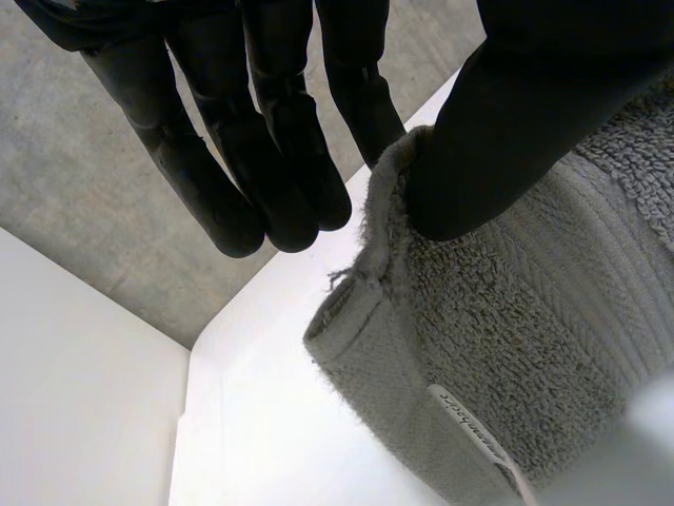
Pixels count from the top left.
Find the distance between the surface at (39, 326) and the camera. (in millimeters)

I'd estimate 430 millimeters.

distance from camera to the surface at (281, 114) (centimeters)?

Roughly 13.4 centimeters.

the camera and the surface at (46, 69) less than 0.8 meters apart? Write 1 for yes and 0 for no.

1

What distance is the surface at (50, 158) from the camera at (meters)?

The depth is 0.507 meters.

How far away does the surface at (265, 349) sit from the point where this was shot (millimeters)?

It's roughly 433 millimeters from the lens.

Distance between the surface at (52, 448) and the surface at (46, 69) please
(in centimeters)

41.7 centimeters

